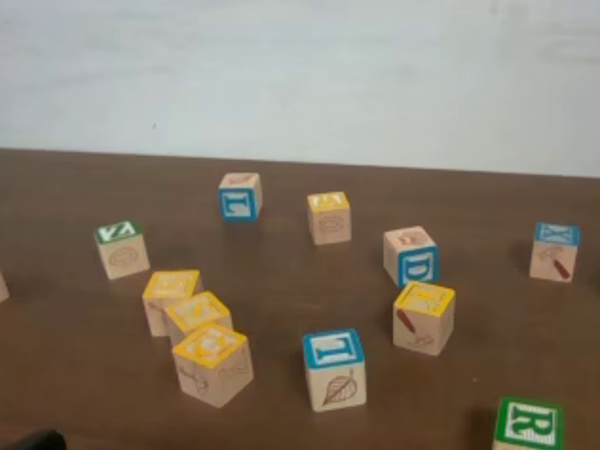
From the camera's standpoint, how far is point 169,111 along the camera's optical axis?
0.686 metres

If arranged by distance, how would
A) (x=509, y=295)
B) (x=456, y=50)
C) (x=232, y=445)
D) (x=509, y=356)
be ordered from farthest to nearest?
(x=456, y=50)
(x=509, y=295)
(x=509, y=356)
(x=232, y=445)

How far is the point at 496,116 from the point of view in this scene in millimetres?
592

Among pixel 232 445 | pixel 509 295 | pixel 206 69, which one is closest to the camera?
pixel 232 445

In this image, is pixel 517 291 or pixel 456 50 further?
pixel 456 50

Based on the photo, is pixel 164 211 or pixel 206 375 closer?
pixel 206 375

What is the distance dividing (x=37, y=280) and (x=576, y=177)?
0.495 metres

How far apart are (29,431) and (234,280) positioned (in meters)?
0.173

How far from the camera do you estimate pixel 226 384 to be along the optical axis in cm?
35.1

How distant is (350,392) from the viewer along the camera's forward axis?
338 mm

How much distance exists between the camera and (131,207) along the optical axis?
595mm

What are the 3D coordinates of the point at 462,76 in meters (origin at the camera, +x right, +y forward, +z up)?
(0.157, 0.583, 0.143)

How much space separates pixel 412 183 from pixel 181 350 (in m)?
0.331

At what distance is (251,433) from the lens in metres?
0.332

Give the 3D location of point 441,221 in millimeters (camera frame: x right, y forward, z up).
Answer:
(125, 530, 3)

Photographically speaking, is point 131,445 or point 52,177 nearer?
point 131,445

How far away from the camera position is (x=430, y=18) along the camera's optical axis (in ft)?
1.859

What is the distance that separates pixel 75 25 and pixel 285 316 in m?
0.422

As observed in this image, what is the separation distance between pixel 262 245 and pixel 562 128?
1.032ft

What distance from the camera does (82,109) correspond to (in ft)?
2.340

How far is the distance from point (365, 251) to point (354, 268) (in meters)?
0.028

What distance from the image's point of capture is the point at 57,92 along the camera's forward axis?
712mm

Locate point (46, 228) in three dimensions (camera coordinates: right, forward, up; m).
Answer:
(-0.220, 0.570, -0.004)
